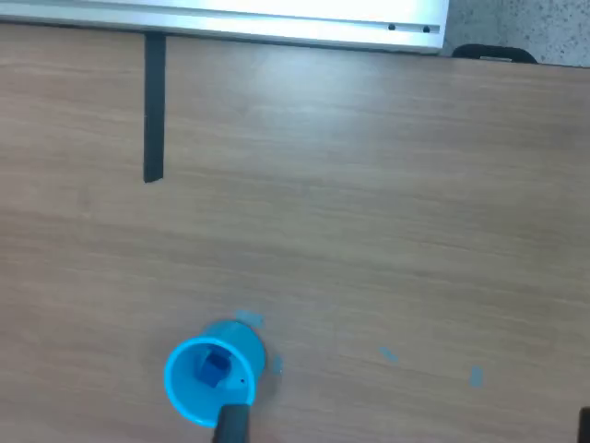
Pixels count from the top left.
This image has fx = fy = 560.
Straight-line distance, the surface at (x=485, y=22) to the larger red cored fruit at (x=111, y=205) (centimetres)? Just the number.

Not in this picture.

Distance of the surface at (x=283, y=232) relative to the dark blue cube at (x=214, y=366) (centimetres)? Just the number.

16.9

